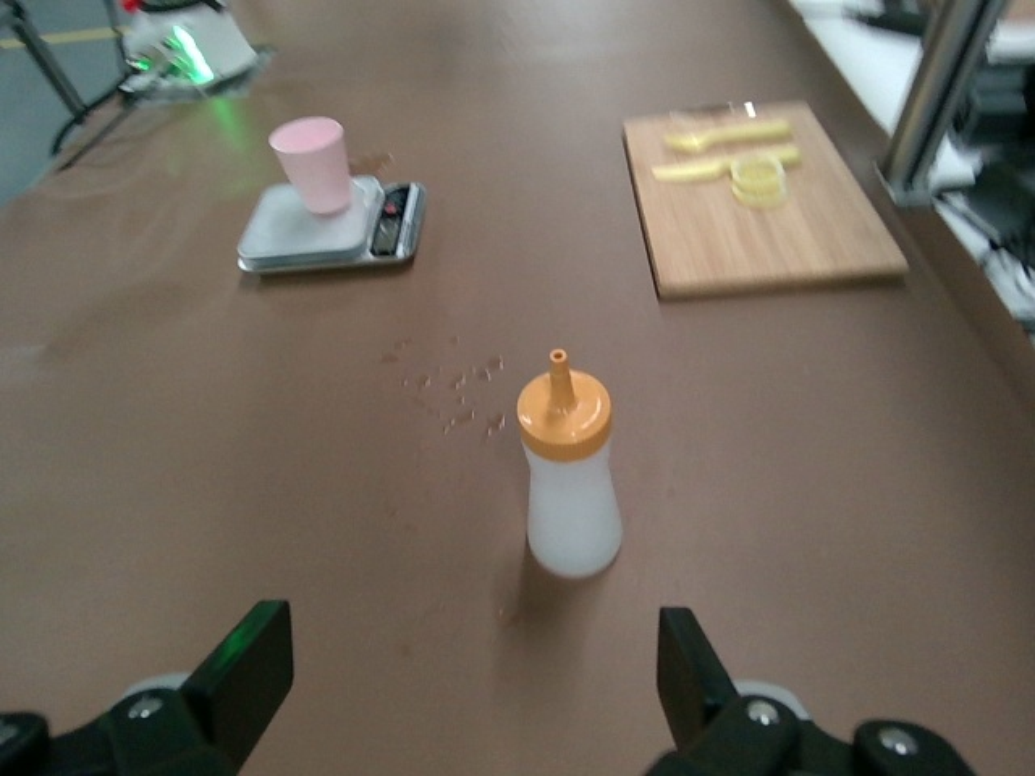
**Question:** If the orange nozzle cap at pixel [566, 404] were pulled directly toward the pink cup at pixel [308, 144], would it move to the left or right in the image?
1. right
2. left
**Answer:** 2

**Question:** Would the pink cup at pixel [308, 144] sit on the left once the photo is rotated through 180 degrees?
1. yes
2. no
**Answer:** 2

